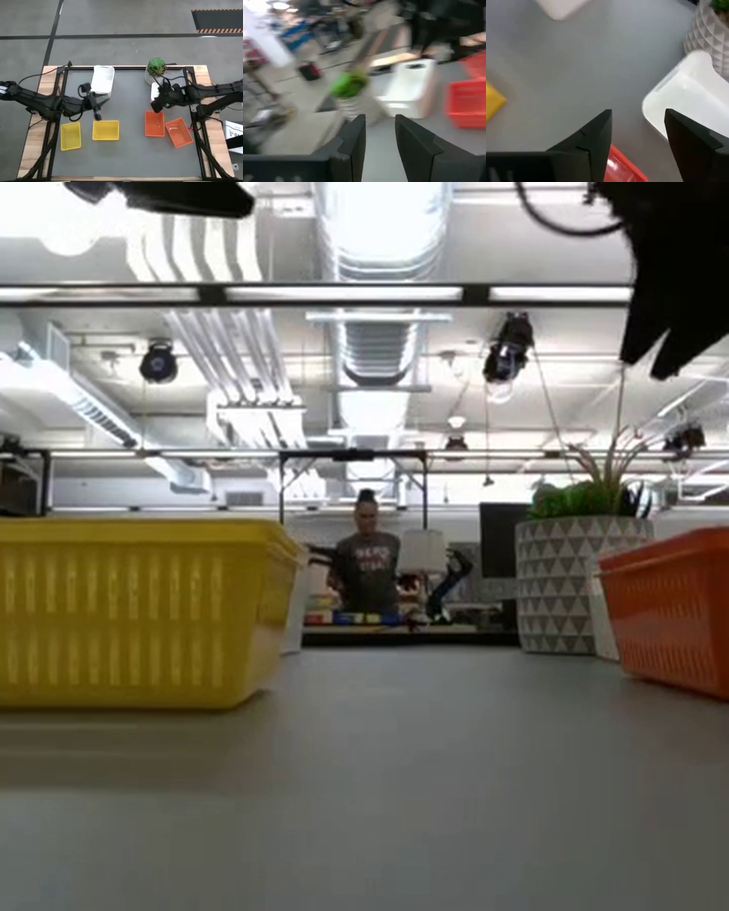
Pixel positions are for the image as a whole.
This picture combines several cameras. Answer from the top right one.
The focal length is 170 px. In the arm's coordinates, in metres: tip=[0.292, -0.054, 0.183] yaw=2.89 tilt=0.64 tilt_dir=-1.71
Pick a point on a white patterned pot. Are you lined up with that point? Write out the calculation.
White patterned pot: at (719, 41)
Where the gripper would land, going straight down: (641, 129)
Error right in the image ≈ 0.119 m
Error up in the image ≈ 0.125 m
Image right, in the arm's axes = (cos(yaw), sin(yaw)) = (cos(2.89), sin(2.89)) = (-0.969, 0.249)
Image up, in the arm's axes = (-sin(yaw), cos(yaw)) = (-0.249, -0.969)
Move = error right × image right + error up × image up = 0.119 × (-0.969, 0.249) + 0.125 × (-0.249, -0.969) = (-0.146, -0.091) m
New position = tip + move = (0.292, -0.054) + (-0.146, -0.091) = (0.146, -0.145) m
Length of the move = √((-0.146)² + (-0.091)²) = 0.172 m
Lined up (within 0.02 m)? 0.172 ≥ 0.02, so no
